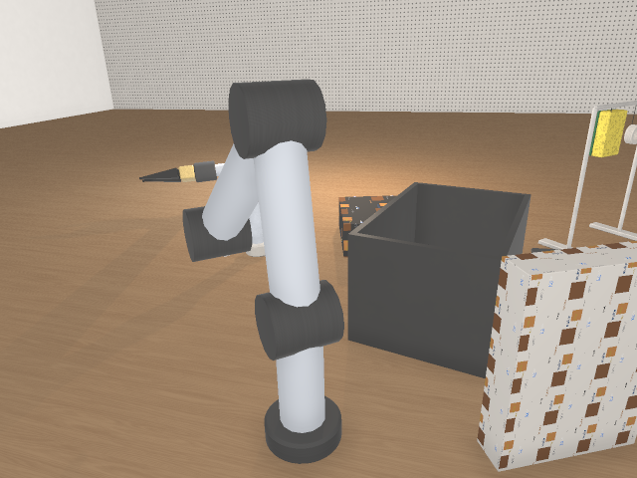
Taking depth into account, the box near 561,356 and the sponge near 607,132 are 85.4 cm apart.
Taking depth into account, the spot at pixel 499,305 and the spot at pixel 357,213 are 75.5 cm apart.
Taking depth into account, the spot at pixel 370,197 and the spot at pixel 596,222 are 69.6 cm apart.
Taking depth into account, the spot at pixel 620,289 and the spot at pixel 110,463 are 69.0 cm apart.
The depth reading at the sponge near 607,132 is 116.8 cm.
